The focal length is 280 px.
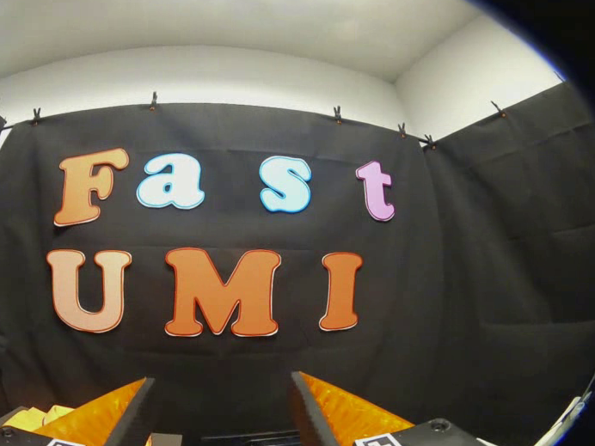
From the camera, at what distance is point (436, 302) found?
1.17 m

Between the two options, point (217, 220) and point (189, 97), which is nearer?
point (217, 220)

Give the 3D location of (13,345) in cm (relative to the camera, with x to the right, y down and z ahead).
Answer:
(-97.2, 46.9, 47.2)

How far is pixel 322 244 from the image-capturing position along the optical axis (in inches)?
39.62

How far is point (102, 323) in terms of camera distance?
657 millimetres

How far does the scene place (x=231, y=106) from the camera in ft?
3.52

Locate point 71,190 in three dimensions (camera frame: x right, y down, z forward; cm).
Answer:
(-77.3, -17.1, 73.6)

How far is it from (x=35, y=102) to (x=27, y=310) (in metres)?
1.36

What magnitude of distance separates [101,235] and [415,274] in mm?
1262

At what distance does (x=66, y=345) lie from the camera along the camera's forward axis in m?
0.58

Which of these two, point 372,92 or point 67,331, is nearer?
point 67,331

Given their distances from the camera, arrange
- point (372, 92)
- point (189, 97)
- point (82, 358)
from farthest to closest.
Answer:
point (372, 92), point (189, 97), point (82, 358)

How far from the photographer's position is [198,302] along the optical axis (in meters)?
0.79

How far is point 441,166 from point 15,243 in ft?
6.62

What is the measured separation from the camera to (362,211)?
1120 millimetres

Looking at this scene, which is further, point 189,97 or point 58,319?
point 189,97

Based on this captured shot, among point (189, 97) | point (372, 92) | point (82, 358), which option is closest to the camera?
point (82, 358)

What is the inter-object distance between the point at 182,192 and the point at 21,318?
81.1 cm

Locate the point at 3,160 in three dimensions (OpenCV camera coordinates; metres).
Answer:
(-1.152, -0.391, 0.618)

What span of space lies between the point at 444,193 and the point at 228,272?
3.893 feet

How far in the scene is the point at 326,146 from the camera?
45.86 inches

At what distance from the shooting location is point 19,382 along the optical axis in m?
0.42

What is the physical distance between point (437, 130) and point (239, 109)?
142.0cm
